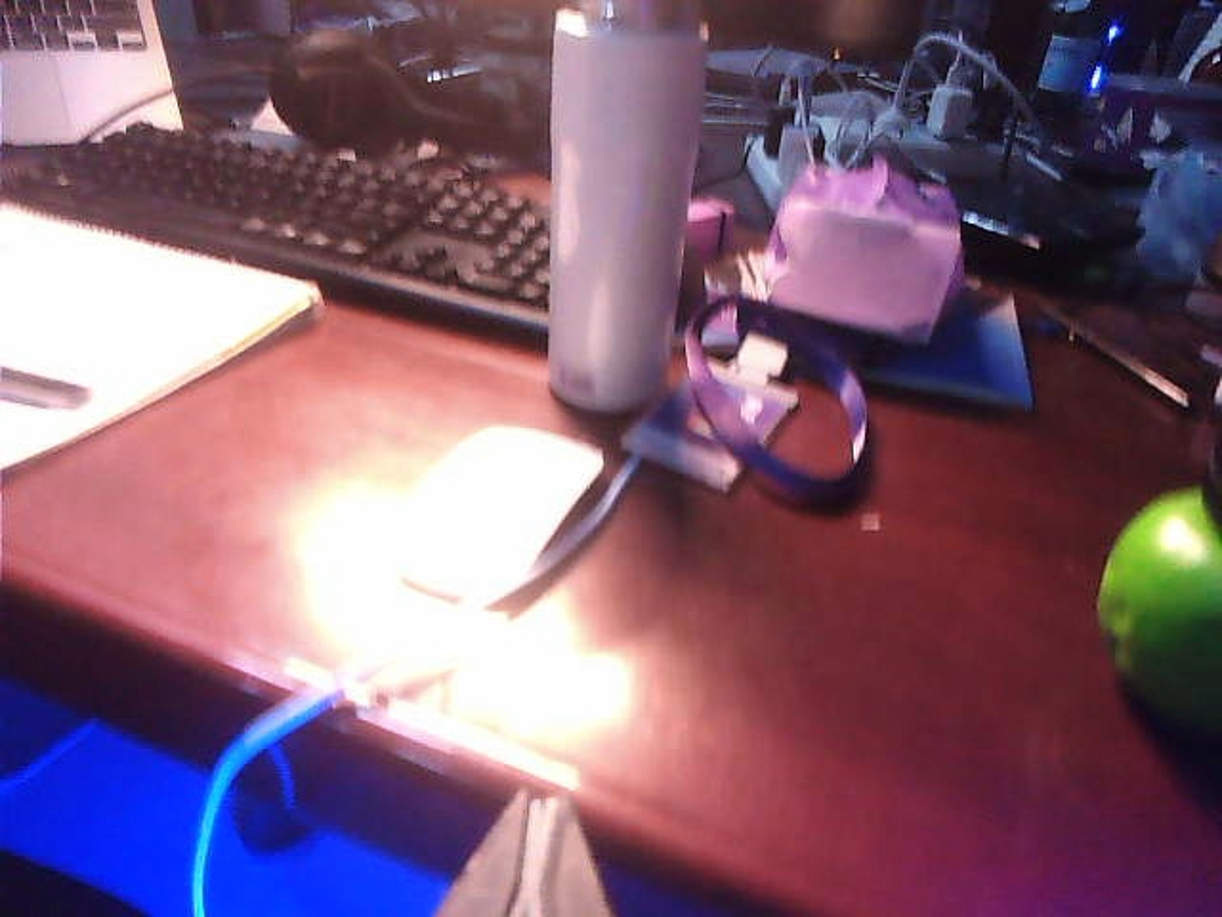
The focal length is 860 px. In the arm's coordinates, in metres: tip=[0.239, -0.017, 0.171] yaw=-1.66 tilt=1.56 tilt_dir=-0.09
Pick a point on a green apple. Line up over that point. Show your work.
Green apple: pixel (1159, 591)
Going straight down, the gripper lands: below the picture
Error right in the picture: about 0.178 m
Error up in the picture: about 0.155 m
Picture right, in the arm's axes = (cos(yaw), sin(yaw)) = (cos(-1.66), sin(-1.66)) = (-0.089, -0.996)
Picture up, in the arm's axes = (-sin(yaw), cos(yaw)) = (0.996, -0.089)
Move = error right * picture right + error up * picture up = 0.178 * (-0.089, -0.996) + 0.155 * (0.996, -0.089) = (0.139, -0.191) m
Target = tip + move = (0.239, -0.017) + (0.139, -0.191) = (0.378, -0.208) m
Length of the move = sqrt(0.139^2 + (-0.191)^2) = 0.236 m
Lined up to begin with (within 0.02 m)? 0.236 >= 0.02, so no
